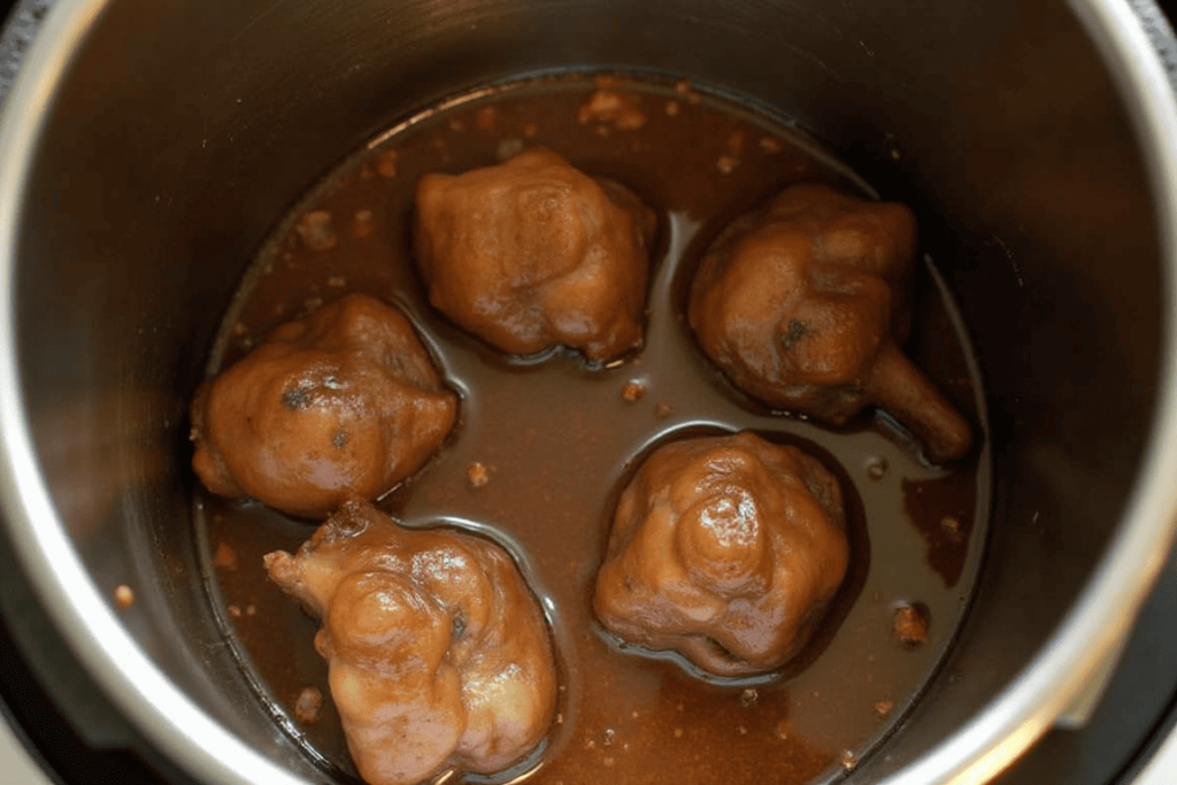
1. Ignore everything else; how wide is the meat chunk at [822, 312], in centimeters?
6.4
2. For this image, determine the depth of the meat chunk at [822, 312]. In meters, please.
0.517
